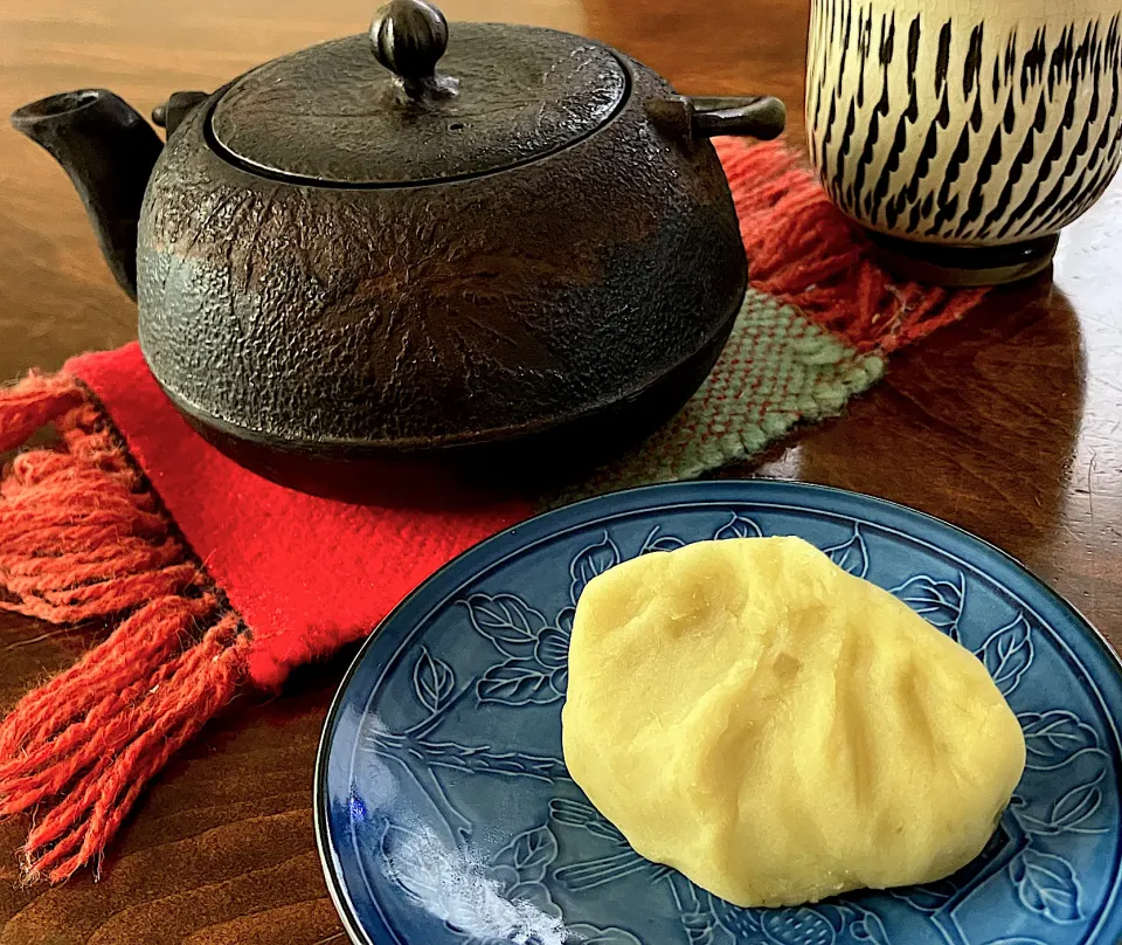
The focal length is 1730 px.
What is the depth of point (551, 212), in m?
0.365
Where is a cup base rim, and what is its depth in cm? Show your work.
Position in the image: (964, 261)
Endpoints: (878, 259), (1051, 263)
Size in the image = √((1051 − 878)² + (263 − 259)²) = 173 px
Actual size ≈ 4.6 cm
Depth = focal length × actual size ÷ size in the image = 1730 × 4.6 ÷ 173 = 46.0 cm
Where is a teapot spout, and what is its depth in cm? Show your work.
Position in the image: (101, 164)
Endpoints: (70, 94), (136, 295)
Size in the image = √((136 − 70)² + (295 − 94)²) = 212 px
Actual size ≈ 5.0 cm
Depth = focal length × actual size ÷ size in the image = 1730 × 5.0 ÷ 212 = 40.8 cm
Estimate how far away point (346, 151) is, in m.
0.369
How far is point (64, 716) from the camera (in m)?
0.360
